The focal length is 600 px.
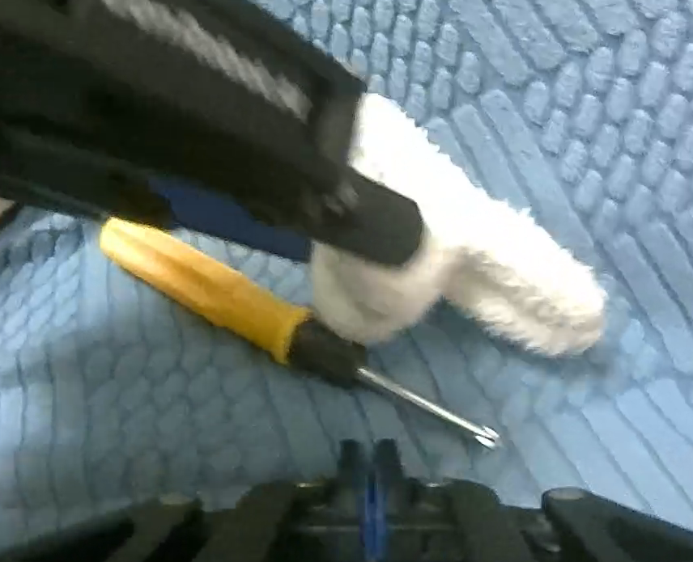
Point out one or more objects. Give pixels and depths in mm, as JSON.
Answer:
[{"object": "blue textured blanket", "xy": [677, 94], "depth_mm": 143}, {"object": "yellow-handled screwdriver", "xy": [223, 292], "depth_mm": 187}]

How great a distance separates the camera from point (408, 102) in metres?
0.20

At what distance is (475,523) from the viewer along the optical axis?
0.08 m

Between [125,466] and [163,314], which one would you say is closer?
[125,466]

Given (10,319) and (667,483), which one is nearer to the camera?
(667,483)

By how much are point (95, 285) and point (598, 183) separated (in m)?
0.19

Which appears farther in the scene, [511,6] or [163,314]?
[163,314]

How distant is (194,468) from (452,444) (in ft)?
0.26

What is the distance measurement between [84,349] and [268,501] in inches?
5.81

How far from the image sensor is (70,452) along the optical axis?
0.18 m

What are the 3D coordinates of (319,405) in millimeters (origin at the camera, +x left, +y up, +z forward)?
(8, -38, 179)

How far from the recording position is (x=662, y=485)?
0.15 meters

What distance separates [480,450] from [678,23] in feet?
0.45

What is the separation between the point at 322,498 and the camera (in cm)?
9.8

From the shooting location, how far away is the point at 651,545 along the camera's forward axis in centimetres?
7.0

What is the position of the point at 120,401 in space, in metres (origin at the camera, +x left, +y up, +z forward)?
(0.078, -0.041, 0.193)

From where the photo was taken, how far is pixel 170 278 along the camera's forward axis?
0.651 ft

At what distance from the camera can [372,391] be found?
177mm
